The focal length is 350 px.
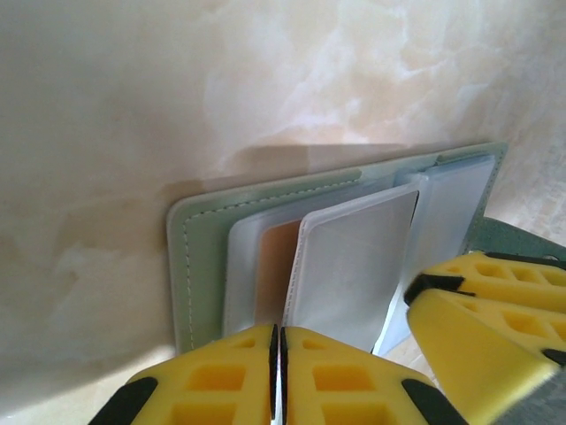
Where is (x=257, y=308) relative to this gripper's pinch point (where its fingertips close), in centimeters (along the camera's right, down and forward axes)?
(-0.6, -0.8, 0.5)

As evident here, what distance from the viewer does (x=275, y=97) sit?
7.9 centimetres

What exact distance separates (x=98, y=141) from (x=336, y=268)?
0.237 ft

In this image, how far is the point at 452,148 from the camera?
139 mm

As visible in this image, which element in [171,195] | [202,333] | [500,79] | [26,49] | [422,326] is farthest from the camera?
[500,79]

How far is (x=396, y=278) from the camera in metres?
0.14

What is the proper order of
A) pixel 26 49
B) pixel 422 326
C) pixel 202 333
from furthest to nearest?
pixel 422 326, pixel 202 333, pixel 26 49

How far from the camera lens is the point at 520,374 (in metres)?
0.09

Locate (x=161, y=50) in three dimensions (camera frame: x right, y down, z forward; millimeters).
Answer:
(-20, -29, 60)

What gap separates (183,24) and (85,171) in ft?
0.10

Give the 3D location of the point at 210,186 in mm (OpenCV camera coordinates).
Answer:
(-15, -7, 79)

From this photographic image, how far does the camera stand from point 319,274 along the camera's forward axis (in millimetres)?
100

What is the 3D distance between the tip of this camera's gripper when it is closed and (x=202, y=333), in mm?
21

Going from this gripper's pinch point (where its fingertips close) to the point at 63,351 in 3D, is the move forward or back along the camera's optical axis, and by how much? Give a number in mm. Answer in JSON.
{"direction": "back", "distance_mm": 20}

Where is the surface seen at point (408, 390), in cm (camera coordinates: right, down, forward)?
(2.3, 3.0, 6.0)

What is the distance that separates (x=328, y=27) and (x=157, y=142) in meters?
0.05

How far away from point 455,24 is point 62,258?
0.12 meters

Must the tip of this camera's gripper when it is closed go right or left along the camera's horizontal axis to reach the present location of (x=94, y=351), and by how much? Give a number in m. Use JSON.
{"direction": "left", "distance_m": 0.043}

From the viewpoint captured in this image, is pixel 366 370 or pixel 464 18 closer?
pixel 366 370

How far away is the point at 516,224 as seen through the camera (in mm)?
244

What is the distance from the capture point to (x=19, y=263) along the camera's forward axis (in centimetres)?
6.1

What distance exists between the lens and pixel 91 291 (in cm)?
7.2

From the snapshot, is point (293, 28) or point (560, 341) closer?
point (293, 28)

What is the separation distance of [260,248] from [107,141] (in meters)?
0.04

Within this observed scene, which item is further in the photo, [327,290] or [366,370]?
[327,290]

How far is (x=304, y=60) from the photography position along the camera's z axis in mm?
79

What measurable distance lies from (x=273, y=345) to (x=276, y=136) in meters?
0.05
